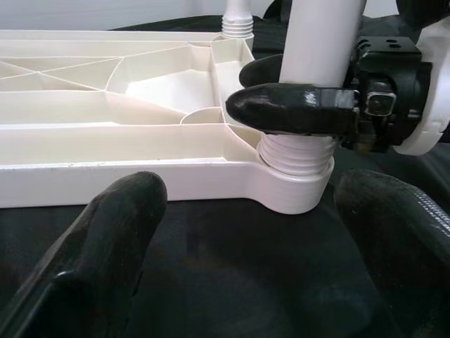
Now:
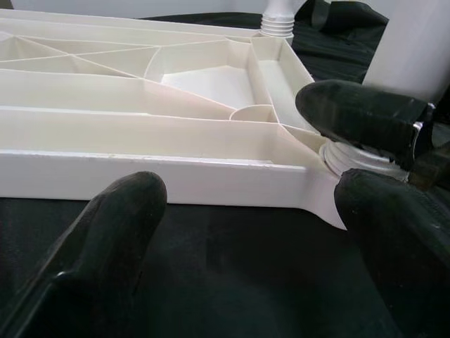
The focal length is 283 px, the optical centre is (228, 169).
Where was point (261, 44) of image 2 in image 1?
[221, 47]
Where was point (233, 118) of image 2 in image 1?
[183, 122]
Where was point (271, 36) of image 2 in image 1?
[231, 38]
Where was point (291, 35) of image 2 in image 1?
[251, 36]
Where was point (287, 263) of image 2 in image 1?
[232, 246]
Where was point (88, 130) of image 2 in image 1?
[52, 143]
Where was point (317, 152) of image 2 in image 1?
[255, 147]
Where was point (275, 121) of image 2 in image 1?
[223, 121]
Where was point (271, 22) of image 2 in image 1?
[231, 25]
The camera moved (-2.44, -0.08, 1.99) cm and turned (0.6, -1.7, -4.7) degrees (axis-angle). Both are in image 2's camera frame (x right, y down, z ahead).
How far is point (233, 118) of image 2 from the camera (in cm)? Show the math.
In image 1: (183, 122)
Lens distortion: small
Without the rotation = (183, 122) rotated by (-0.6, 1.7, 4.7) degrees = (195, 122)
Disparity in x = 195 - 233 = -38 px
Pixels from centre = 195 - 228 = -33 px
Depth = (focal length * move right - pixels from centre * move ahead) / disparity = (283 * (-2.44) - (-33) * 1.99) / (-38) = (-690.52 - (-65.67)) / (-38) = -624.85 / (-38) = 16.4 cm
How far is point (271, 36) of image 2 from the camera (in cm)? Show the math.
In image 1: (231, 38)
Lens distortion: small
Without the rotation = (231, 38) rotated by (-0.6, 1.7, 4.7) degrees = (250, 42)
Disparity in x = 250 - 271 = -21 px
Pixels from centre = 250 - 228 = 22 px
Depth = (focal length * move right - pixels from centre * move ahead) / disparity = (283 * (-2.44) - 22 * 1.99) / (-21) = (-690.52 - 43.78) / (-21) = -734.3 / (-21) = 35.0 cm
